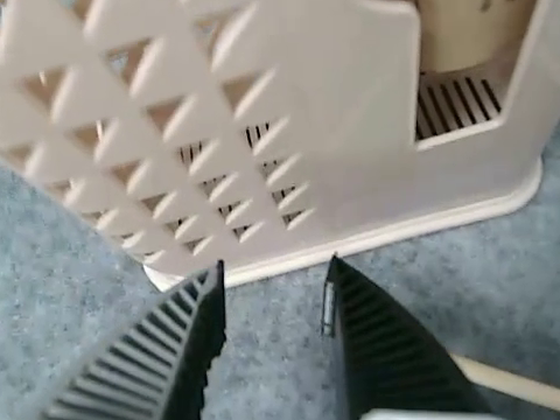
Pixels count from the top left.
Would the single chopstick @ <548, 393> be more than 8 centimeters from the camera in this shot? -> Yes.
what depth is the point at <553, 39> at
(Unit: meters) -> Roughly 0.11 meters.
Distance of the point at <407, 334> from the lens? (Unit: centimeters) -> About 10 centimeters.
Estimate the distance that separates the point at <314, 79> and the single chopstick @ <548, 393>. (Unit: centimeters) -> About 11 centimeters apart.
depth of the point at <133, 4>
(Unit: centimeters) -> Estimated at 8 centimeters.
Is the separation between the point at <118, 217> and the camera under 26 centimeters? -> Yes.
